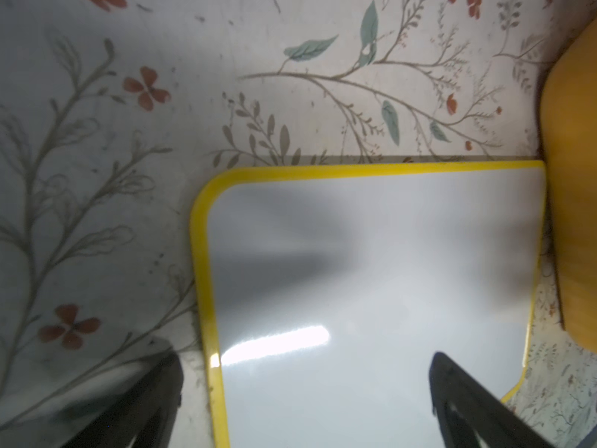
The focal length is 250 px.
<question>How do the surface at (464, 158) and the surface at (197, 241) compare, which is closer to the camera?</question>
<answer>surface at (197, 241)</answer>
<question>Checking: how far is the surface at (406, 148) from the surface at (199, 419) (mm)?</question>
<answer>158</answer>
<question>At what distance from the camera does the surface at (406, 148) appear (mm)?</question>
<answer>141</answer>
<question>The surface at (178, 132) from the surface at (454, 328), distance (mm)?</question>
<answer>212</answer>
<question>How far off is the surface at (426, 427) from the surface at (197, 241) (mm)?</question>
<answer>208</answer>
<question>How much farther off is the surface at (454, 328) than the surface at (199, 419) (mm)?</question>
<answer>80</answer>
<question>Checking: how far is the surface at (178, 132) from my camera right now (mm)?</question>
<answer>88</answer>
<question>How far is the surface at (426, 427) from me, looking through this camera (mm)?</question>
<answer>183</answer>
